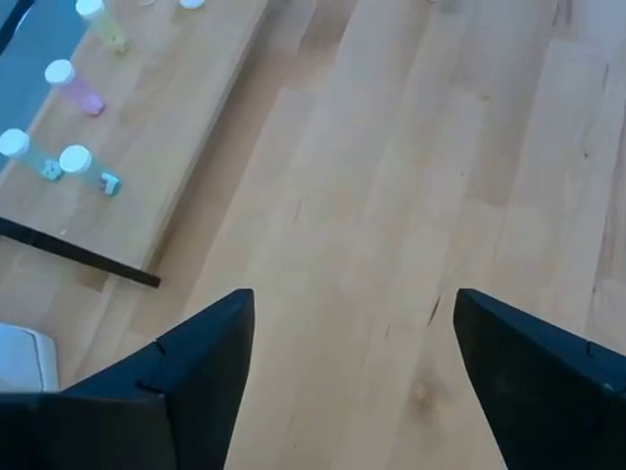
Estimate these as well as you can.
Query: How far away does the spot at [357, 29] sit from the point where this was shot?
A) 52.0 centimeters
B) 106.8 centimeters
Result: A
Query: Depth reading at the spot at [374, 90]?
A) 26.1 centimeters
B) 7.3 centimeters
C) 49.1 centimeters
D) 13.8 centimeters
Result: C
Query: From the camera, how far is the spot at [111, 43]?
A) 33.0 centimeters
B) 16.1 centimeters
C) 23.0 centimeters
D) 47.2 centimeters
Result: D
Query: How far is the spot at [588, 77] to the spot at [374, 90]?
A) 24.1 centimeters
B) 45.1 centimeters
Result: A
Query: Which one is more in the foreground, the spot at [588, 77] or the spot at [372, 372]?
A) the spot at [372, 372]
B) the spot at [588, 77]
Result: A
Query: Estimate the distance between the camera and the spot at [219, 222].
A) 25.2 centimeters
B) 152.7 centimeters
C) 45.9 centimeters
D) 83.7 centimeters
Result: C
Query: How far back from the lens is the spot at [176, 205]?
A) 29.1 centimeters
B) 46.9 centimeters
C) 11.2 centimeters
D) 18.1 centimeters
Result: B
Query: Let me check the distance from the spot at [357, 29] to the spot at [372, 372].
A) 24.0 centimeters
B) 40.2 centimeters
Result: B
